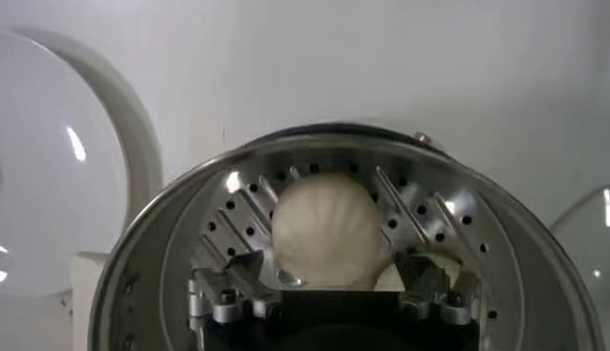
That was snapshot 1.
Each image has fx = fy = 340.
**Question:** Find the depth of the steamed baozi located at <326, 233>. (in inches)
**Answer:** 9.4

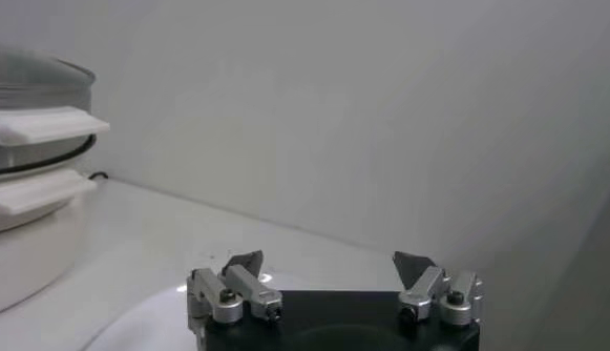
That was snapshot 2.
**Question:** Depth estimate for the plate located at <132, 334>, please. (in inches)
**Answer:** 12.7

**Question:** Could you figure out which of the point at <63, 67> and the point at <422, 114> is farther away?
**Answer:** point at <422, 114>

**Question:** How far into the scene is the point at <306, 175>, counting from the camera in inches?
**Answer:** 23.5

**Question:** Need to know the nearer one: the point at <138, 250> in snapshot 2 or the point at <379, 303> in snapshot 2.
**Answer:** point at <379, 303> in snapshot 2

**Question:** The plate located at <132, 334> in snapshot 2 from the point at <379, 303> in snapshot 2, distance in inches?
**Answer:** 10.7

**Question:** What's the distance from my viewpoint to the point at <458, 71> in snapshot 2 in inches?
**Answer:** 20.0

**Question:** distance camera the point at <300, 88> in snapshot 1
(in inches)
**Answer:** 14.9

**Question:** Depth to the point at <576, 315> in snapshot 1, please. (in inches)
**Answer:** 7.1

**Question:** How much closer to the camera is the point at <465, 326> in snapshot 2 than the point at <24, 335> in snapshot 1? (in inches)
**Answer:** 13.6

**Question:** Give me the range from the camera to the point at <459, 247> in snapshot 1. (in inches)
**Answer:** 9.7

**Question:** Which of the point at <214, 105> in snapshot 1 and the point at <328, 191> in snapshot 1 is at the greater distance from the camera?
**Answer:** point at <214, 105> in snapshot 1

